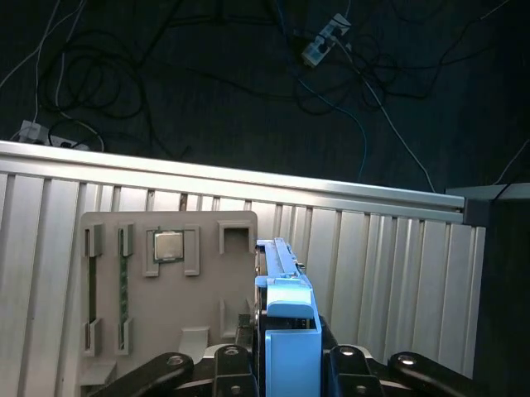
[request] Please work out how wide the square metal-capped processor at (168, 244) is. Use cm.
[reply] 3.2 cm
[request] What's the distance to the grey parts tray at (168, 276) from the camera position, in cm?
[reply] 39.0 cm
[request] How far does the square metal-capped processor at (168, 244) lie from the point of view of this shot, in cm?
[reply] 38.4 cm
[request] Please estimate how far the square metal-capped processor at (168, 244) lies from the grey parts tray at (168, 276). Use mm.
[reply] 40 mm
